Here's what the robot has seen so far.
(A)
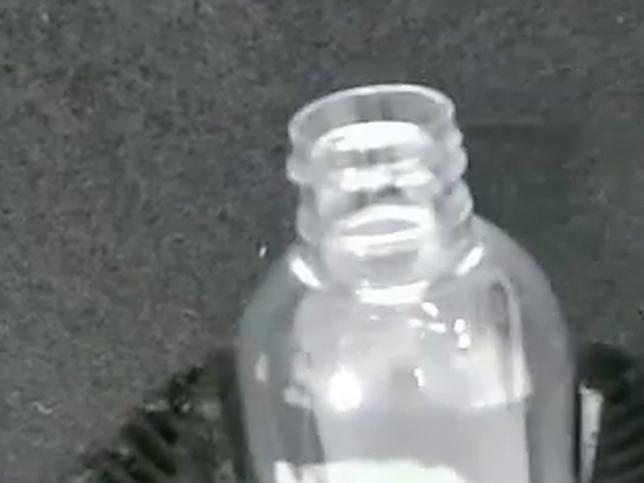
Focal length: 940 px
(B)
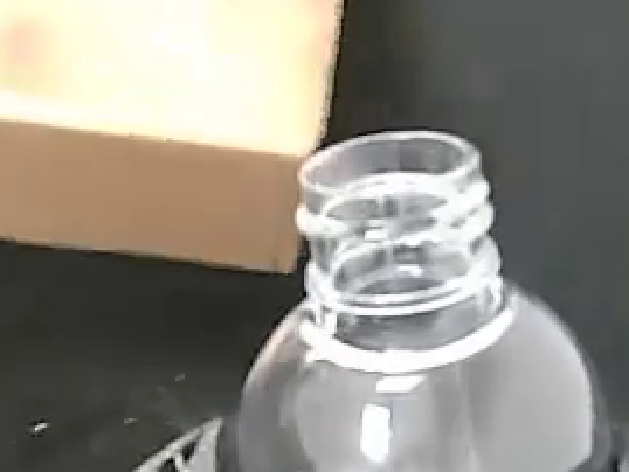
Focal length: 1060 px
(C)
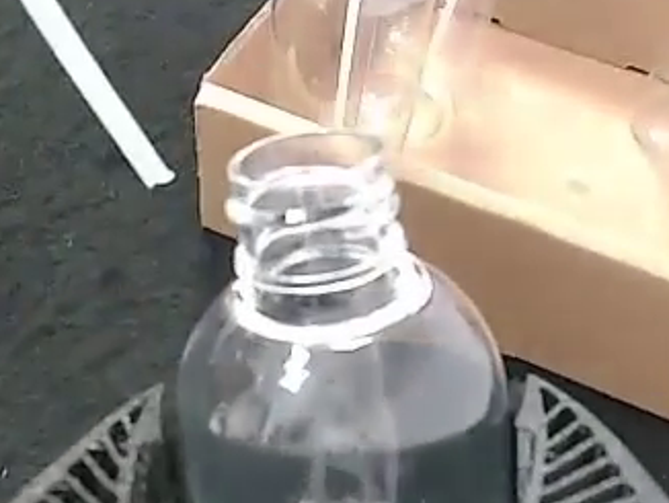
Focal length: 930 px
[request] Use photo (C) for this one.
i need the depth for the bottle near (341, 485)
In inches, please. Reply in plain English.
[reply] Around 4.3 inches.
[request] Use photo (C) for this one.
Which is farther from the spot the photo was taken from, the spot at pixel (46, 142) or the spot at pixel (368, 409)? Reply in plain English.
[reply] The spot at pixel (46, 142) is deeper.
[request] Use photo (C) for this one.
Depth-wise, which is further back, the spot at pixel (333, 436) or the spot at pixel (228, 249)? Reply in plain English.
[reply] The spot at pixel (228, 249), it's more distant.
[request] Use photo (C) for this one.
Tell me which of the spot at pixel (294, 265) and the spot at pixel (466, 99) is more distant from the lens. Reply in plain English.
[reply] The spot at pixel (466, 99) is farther.
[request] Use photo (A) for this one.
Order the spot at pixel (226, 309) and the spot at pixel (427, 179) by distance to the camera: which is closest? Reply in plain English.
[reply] The nearer one is the spot at pixel (427, 179).
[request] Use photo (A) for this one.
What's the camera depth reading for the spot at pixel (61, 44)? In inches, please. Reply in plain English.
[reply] Roughly 5.1 inches.
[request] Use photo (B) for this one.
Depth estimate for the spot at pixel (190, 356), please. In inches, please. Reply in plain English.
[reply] 10.3 inches from the camera.
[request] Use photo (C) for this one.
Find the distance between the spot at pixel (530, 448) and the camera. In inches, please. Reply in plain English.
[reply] It's roughly 4.5 inches from the lens.
